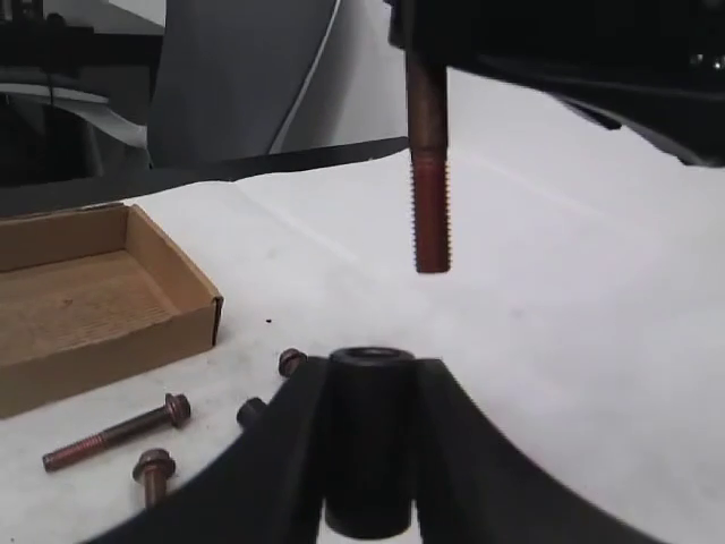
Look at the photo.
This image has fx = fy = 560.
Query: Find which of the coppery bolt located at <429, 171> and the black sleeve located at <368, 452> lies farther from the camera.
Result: The coppery bolt.
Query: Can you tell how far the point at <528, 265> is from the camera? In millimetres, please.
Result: 576 mm.
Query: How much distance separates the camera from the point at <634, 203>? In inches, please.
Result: 28 in.
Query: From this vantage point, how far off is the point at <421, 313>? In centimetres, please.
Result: 46 cm.
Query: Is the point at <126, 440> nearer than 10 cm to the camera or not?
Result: No.
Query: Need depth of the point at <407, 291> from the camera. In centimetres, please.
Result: 49 cm.
